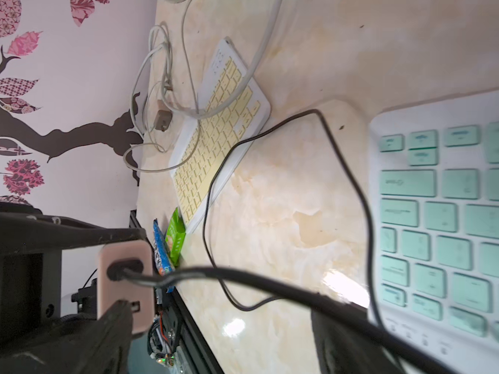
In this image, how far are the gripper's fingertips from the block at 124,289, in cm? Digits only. 5.4
